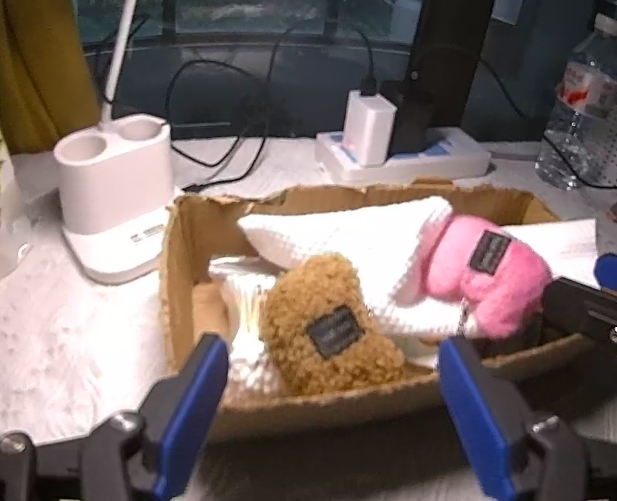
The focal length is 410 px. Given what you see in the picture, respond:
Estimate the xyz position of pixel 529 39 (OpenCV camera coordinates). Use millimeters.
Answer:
(1191, -1147, 1752)

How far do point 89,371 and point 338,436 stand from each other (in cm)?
14.4

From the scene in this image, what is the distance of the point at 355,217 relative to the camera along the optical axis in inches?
8.30

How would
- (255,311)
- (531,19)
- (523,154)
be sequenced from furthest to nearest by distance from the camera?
(531,19) → (523,154) → (255,311)

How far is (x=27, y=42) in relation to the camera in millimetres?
259

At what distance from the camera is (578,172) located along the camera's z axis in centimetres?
42.7

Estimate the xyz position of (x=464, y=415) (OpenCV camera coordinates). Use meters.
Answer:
(0.040, 0.043, 0.094)

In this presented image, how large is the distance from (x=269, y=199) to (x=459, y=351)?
0.510 feet

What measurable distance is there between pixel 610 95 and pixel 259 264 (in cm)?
42.8

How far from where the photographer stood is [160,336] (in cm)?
23.0

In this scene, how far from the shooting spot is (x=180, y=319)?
0.20m

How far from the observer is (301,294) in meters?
0.17

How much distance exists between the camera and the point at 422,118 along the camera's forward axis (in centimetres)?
36.4

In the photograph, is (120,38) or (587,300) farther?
(120,38)

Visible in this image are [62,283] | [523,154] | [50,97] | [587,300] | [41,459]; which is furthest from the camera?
[523,154]

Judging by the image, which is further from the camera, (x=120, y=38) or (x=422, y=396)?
(x=120, y=38)

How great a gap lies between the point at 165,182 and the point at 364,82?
19.2cm

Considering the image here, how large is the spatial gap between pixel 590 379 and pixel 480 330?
12.4 cm

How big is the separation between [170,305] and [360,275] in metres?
0.09

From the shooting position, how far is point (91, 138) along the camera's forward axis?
0.26 meters

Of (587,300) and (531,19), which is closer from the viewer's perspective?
(587,300)

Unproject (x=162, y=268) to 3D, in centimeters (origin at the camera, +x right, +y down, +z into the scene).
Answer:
(-6.7, 0.8, 17.9)

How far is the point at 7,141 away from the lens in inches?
12.51
